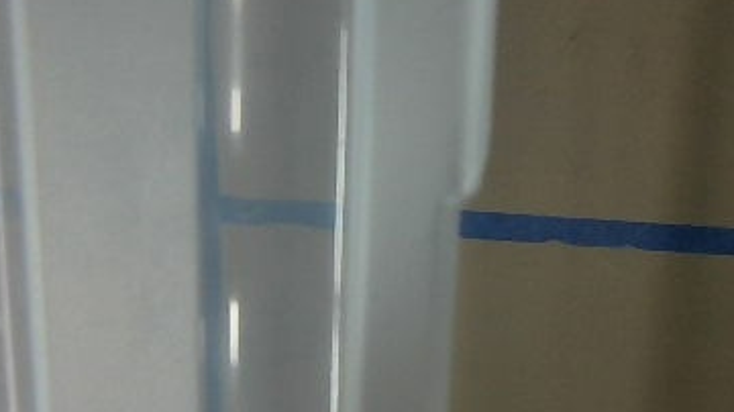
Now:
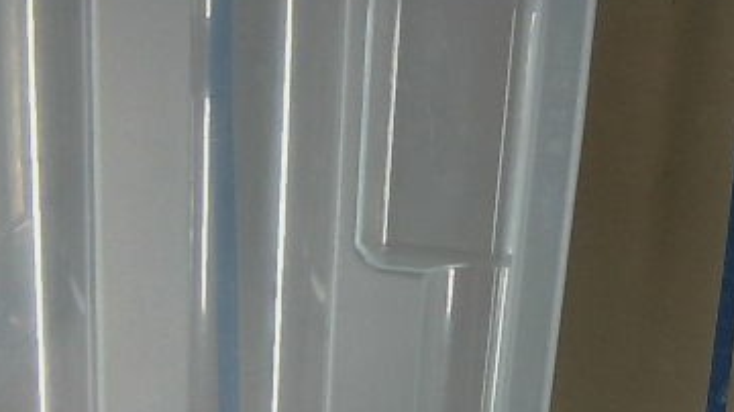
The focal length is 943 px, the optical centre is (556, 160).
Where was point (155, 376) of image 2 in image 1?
out of view
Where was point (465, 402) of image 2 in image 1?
out of view
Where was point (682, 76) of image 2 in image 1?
out of view
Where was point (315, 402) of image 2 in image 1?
out of view
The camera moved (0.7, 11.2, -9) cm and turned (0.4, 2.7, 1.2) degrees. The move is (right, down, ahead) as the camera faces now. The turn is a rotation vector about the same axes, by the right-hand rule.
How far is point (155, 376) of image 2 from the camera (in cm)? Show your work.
In image 1: out of view, so can't triangulate
Estimated depth: about 44.8 cm
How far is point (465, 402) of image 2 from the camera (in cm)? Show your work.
In image 1: out of view, so can't triangulate
Estimated depth: about 45.9 cm
